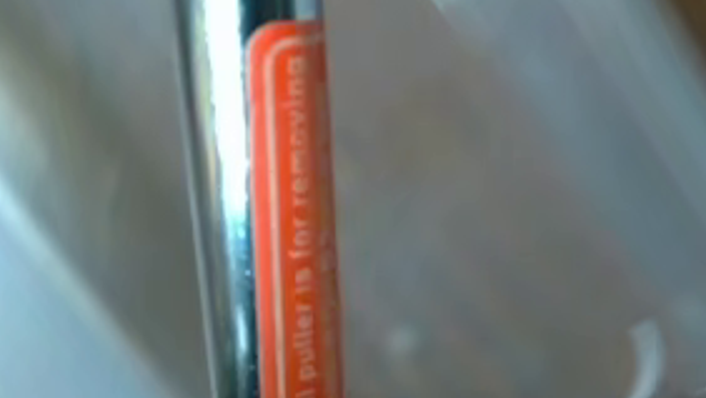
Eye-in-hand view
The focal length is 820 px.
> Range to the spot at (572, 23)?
~27.4 centimetres
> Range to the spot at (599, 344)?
~30.1 centimetres
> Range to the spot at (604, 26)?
~27.5 centimetres
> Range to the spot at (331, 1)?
~26.3 centimetres
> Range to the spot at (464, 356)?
~29.6 centimetres
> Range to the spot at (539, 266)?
~29.2 centimetres
